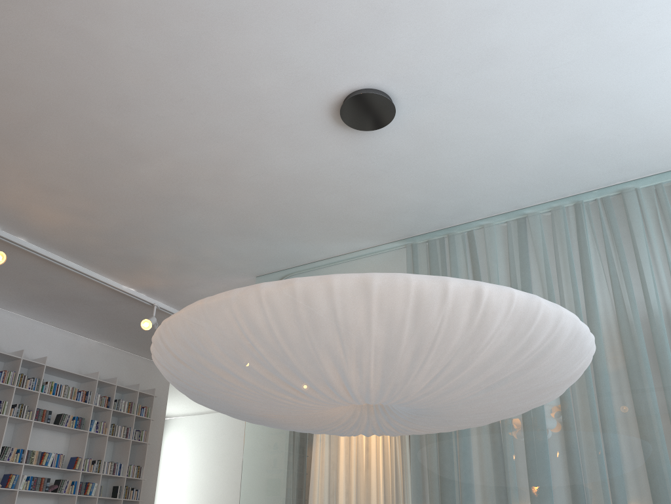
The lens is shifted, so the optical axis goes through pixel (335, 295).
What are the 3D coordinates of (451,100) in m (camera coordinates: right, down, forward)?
(0.49, -0.83, 2.46)

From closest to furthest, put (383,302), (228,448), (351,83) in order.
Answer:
1. (383,302)
2. (351,83)
3. (228,448)

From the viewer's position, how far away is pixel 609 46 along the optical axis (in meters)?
2.18

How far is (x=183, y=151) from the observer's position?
9.19 ft

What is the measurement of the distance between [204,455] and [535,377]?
7104mm

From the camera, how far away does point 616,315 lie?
278 centimetres

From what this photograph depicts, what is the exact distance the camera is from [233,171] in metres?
2.95

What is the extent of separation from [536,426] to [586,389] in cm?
29

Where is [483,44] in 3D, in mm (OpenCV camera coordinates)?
(557, -944, 2185)

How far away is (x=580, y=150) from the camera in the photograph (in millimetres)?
2757

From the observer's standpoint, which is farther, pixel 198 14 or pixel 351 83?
pixel 351 83

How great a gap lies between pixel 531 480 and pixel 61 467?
376 cm

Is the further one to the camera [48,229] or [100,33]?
[48,229]

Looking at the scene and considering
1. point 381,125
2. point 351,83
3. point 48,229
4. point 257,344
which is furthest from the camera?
point 48,229

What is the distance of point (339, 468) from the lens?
325cm

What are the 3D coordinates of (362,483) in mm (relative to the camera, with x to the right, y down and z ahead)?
(147, 1020, 3142)

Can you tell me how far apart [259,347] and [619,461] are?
189 cm

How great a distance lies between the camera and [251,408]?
6.19 ft

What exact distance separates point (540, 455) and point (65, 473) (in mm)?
4003

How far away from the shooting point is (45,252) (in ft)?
12.4

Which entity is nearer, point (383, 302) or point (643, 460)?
point (383, 302)

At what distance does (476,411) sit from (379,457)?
1.39 m

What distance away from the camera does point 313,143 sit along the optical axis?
2.73 m
